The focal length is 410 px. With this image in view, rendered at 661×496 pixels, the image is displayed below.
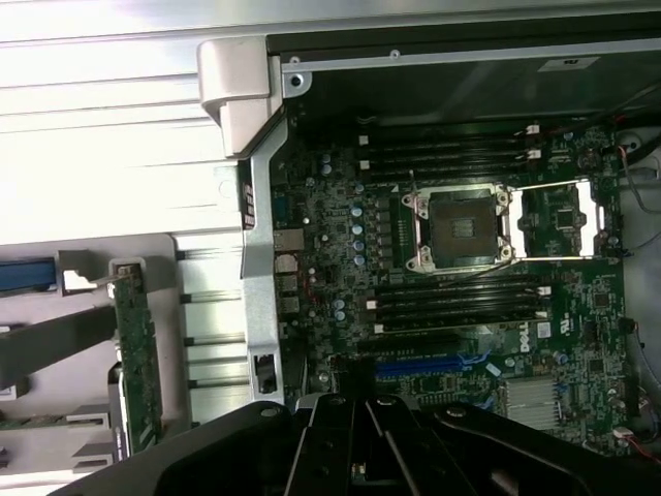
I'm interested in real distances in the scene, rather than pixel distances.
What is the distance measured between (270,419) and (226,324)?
11.32 inches

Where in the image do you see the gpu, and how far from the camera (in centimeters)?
[137, 351], 31.0 centimeters

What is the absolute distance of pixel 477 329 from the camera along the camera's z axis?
1.169ft

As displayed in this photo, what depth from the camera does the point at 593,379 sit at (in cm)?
36.0

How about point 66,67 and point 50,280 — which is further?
point 66,67

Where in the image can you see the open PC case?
(257,237)

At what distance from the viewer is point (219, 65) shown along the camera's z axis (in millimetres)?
200

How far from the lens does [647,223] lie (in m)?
0.366

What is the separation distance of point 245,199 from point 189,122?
0.191 meters

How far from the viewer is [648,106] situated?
0.337 metres

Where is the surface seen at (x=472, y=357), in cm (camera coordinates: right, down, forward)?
(12.5, 9.1, 35.5)

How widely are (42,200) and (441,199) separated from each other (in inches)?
14.15

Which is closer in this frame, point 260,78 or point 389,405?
point 389,405

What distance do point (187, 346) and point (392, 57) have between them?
0.982 feet

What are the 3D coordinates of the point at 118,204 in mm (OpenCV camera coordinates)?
(-192, -45, 368)

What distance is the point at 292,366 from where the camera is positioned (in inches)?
11.33

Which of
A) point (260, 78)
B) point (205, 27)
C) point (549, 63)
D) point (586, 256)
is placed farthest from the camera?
point (205, 27)

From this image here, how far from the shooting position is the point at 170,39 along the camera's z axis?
36.1cm

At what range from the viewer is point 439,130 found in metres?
0.348
